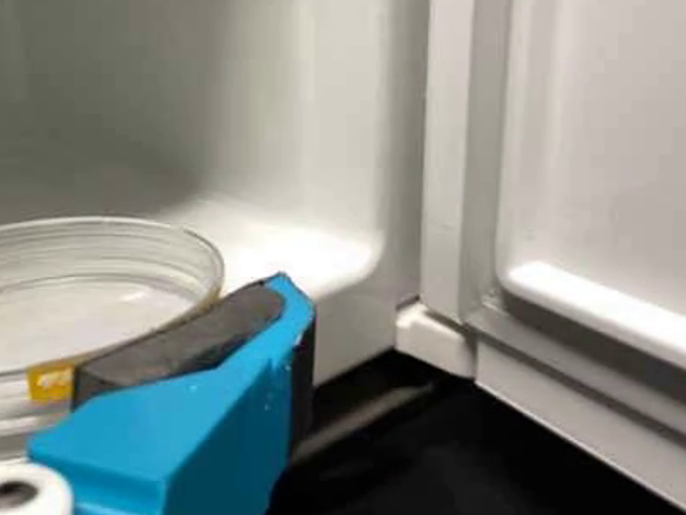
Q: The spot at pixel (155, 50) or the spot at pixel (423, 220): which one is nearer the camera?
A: the spot at pixel (423, 220)
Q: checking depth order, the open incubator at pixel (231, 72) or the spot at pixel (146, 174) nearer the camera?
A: the open incubator at pixel (231, 72)
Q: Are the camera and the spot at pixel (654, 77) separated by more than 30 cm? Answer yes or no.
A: no
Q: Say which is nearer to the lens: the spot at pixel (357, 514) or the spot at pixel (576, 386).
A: the spot at pixel (576, 386)
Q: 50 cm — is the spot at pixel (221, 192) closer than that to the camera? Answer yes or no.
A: yes
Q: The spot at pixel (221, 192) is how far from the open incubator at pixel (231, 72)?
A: 5.0 cm
